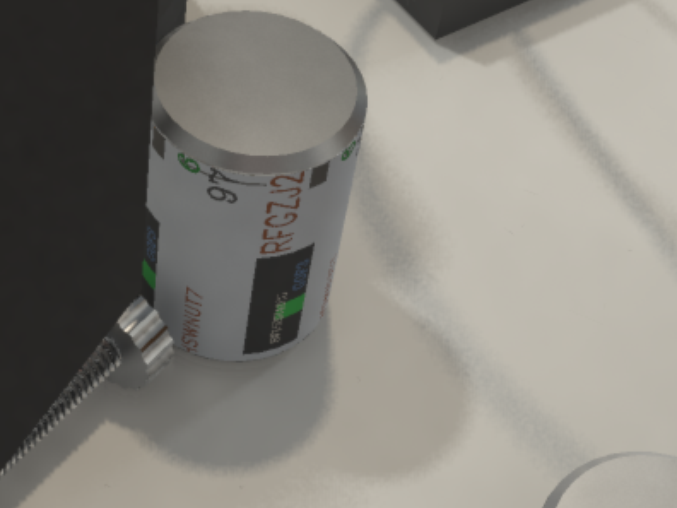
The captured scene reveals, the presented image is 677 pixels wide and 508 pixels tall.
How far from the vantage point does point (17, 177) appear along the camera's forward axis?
0.332 meters

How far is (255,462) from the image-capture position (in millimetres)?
572

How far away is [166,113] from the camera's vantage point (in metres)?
0.520

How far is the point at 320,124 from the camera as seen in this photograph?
526 millimetres

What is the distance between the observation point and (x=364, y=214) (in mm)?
650

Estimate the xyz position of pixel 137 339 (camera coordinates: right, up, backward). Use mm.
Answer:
(-68, -29, -559)

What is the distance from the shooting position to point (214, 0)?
71.7cm

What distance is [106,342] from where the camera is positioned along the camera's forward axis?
564 millimetres

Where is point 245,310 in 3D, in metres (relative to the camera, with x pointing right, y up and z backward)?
(-0.032, -0.019, -0.569)

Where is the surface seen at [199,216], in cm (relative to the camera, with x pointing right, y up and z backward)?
(-4.5, 1.2, -53.5)

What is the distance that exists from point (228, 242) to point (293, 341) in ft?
0.227

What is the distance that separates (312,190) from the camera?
52.9cm

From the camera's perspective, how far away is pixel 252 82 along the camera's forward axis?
20.99 inches
